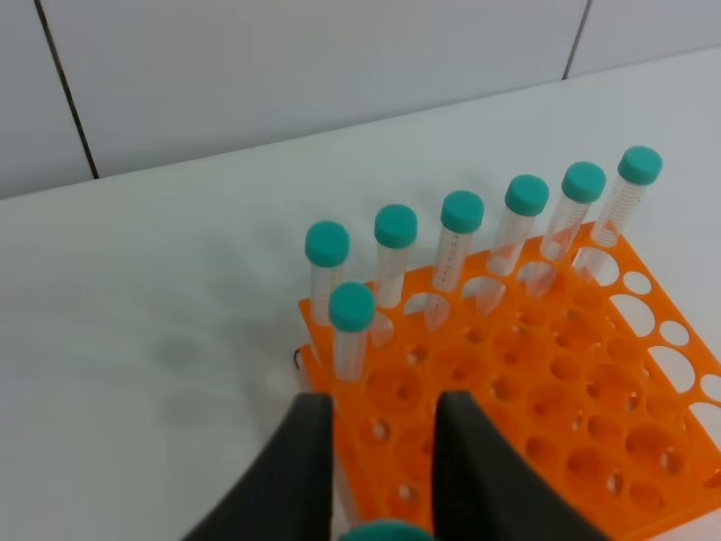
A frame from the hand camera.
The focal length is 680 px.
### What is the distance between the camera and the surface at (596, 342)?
approx. 39.3 centimeters

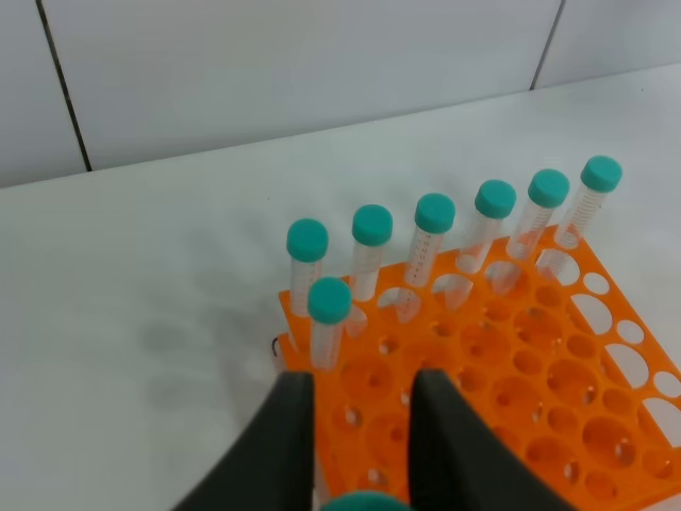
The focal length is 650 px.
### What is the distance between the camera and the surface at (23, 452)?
approx. 35.9 centimeters

